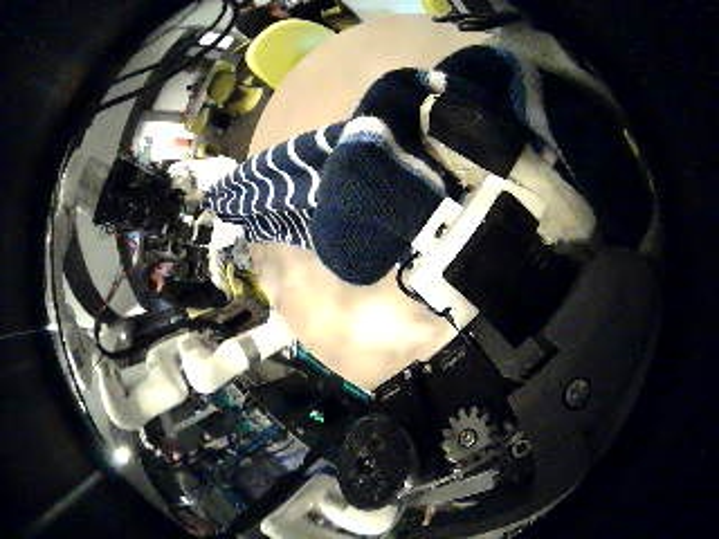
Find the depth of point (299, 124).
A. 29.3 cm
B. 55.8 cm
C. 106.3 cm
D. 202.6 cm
A
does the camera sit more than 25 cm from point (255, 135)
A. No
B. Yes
B
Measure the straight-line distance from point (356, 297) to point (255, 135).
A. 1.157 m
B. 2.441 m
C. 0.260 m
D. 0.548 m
D
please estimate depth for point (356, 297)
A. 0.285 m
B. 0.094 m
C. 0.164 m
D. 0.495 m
A
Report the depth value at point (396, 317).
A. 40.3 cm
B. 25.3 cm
B
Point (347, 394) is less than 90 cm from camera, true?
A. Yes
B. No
A
